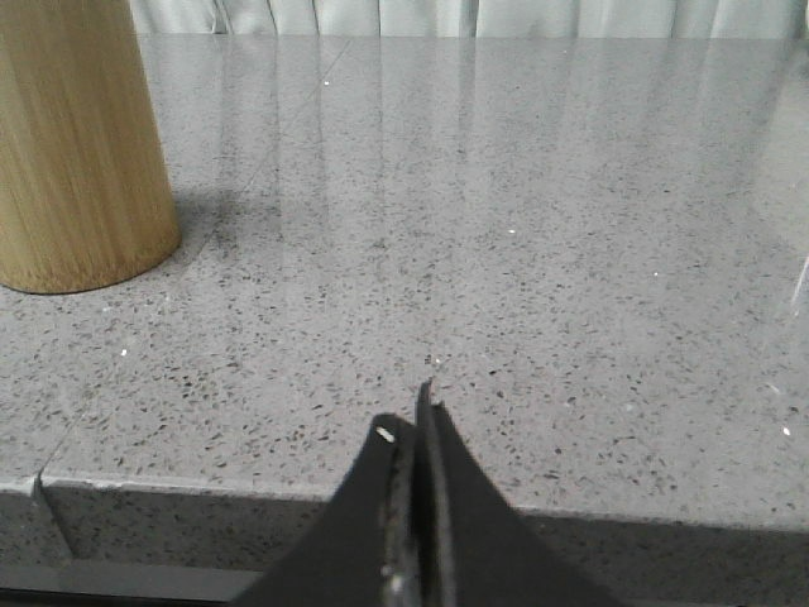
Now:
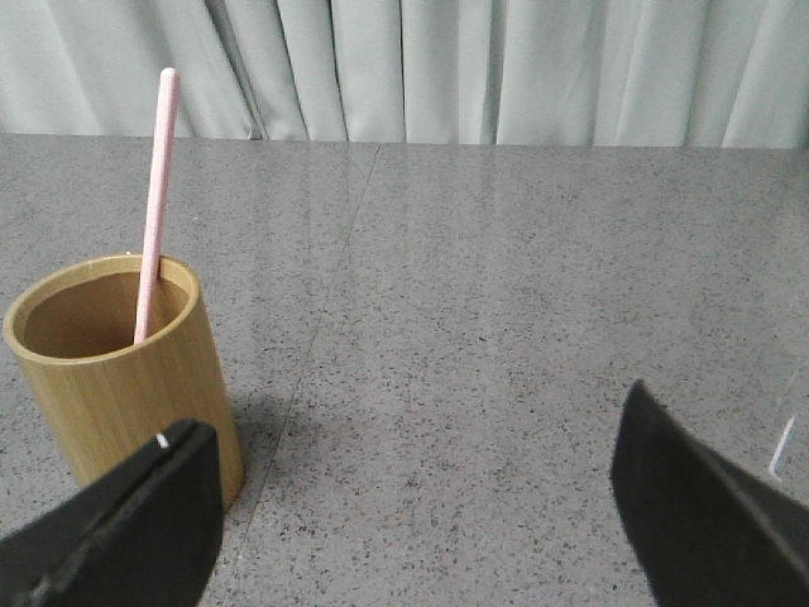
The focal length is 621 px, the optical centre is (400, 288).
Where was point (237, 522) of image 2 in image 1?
[166, 274]
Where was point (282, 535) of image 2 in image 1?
[221, 282]
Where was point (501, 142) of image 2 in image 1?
[481, 35]
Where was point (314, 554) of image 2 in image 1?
[258, 296]
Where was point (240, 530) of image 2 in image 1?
[170, 279]
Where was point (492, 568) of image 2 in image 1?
[472, 303]
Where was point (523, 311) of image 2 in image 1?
[507, 134]
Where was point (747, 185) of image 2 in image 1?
[739, 59]
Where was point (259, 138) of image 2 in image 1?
[224, 32]
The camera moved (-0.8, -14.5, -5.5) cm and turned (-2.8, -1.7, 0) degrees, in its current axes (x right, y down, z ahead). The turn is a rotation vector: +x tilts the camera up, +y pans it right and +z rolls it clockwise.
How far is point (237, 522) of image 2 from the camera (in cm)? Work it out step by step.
Same point in image 1: (166, 274)
Lens distortion: small
Without the rotation = (166, 274) rotated by (2.8, 1.7, 0) degrees = (186, 244)
Disparity in y = 244 − 522 = -278 px
Pixels from centre = 244 − 288 = -44 px
Depth = (focal length × move down − pixels from centre × move ahead) ÷ disparity = (621 × (-14.5) − (-44) × (-5.5)) ÷ (-278) = (-9004.5 − 242) ÷ (-278) = -9246.5 ÷ (-278) = 33.3 cm
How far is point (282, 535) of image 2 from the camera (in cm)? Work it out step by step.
Same point in image 1: (221, 282)
Lens distortion: small
Without the rotation = (221, 282) rotated by (2.8, 1.7, 0) degrees = (241, 252)
Disparity in y = 252 − 535 = -283 px
Pixels from centre = 252 − 288 = -36 px
Depth = (focal length × move down − pixels from centre × move ahead) ÷ disparity = (621 × (-14.5) − (-36) × (-5.5)) ÷ (-283) = (-9004.5 − 198) ÷ (-283) = -9202.5 ÷ (-283) = 32.5 cm
